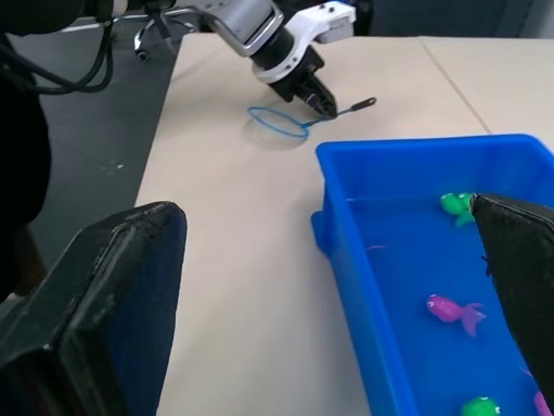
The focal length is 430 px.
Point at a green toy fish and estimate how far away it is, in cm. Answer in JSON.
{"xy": [455, 203], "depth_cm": 36.7}
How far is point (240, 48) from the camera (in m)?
0.410
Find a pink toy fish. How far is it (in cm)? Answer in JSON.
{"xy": [441, 306], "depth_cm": 28.6}
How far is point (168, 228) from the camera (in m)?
0.084
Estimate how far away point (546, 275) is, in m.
0.070
